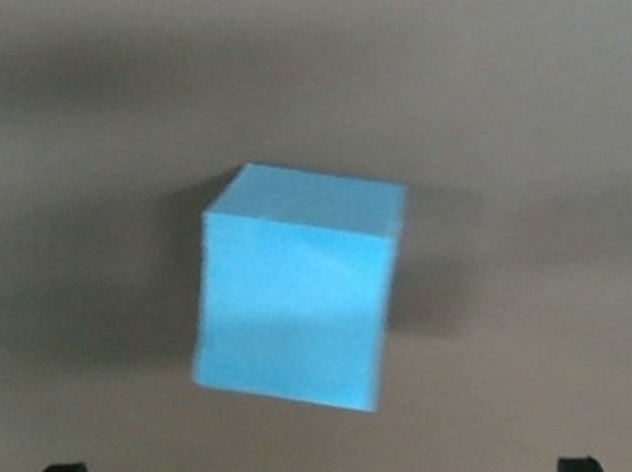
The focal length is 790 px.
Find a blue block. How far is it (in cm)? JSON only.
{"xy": [297, 285], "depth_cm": 23.4}
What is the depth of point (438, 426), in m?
0.326
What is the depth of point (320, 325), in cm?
23.7
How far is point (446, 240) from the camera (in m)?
0.301
